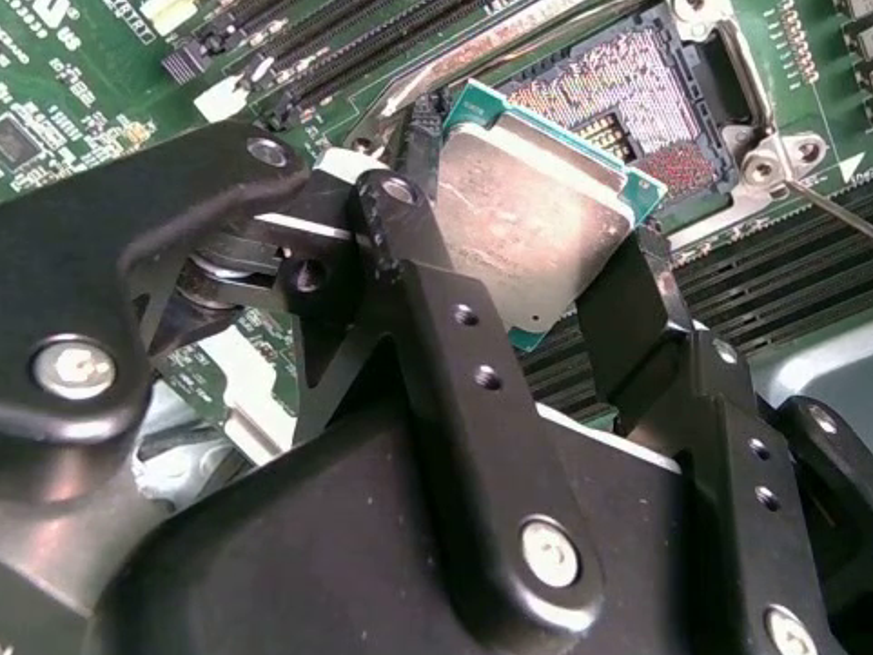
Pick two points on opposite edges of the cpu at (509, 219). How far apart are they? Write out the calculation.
True size ≈ 3.7 cm
Opposite edges: (438, 179), (597, 269)
Size in the image = √((597 − 438)² + (269 − 179)²) = 183 px
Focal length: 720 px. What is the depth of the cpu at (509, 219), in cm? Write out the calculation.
Depth = focal length × true size ÷ size in the image = 720 × 3.7 ÷ 183 = 14.6 cm
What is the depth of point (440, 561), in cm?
6.5
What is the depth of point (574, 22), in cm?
13.6
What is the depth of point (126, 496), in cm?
6.3
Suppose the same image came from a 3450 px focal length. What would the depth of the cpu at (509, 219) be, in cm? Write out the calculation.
Depth = focal length × true size ÷ size in the image = 3450 × 3.7 ÷ 183 = 69.8 cm
